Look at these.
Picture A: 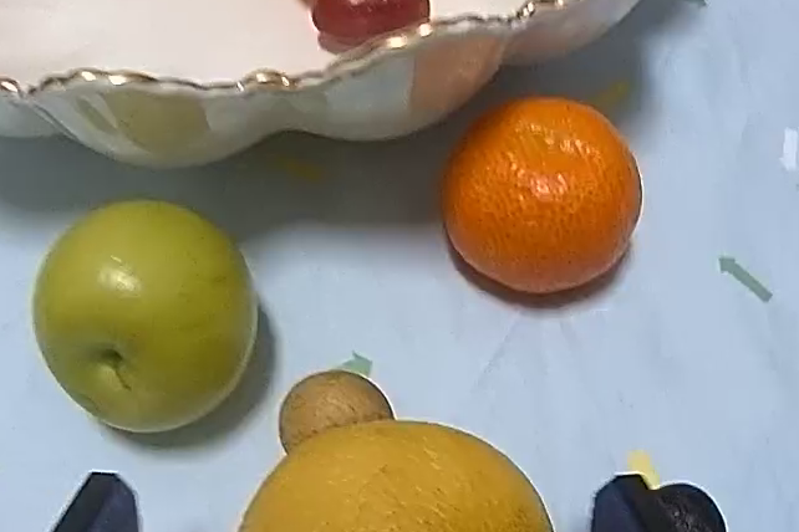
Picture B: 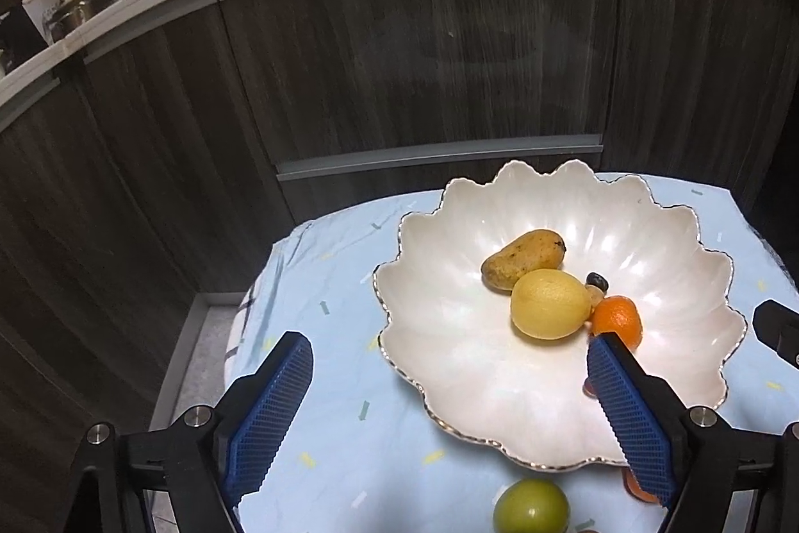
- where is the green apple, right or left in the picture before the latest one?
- Left.
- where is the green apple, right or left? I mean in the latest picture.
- Right.
